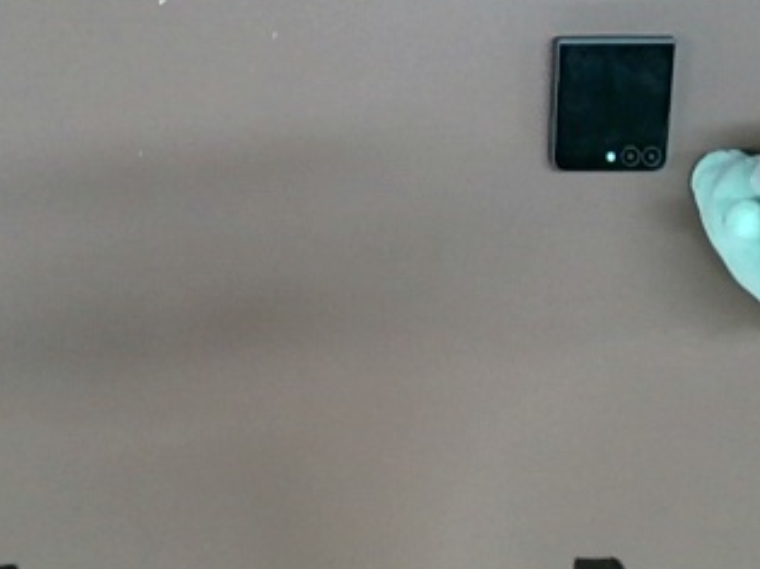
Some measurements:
(1) If you had to point to where the black phone is, would you point right or left of centre?
Solution: Right.
(2) Which way should I slide the crop box to centre the black phone, right or left?
Solution: Right.
